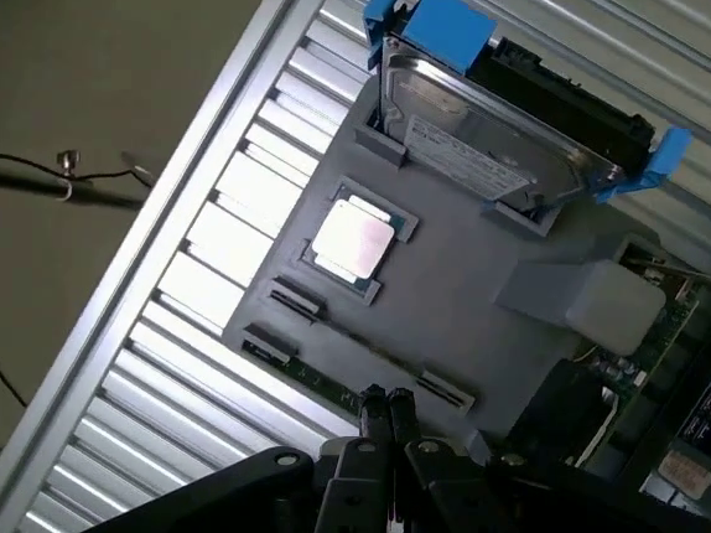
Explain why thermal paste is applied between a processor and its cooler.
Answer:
It fills tiny air gaps so heat moves more easily from the processor to the cooler.
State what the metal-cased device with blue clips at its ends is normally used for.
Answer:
Storing computer data
Distance between the ram at (323, 373) and the grey holder tray at (450, 305) please
Answer:
about 9 cm
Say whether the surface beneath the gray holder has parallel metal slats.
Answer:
Yes, the surface under the holder has parallel metal slats.
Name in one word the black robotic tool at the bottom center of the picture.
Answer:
Gripper
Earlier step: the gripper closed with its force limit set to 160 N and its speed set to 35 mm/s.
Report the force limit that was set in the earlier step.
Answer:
160 N
The grey holder tray at (450, 305) further away than the point at (27, 373)? (yes/no)
Answer:
no
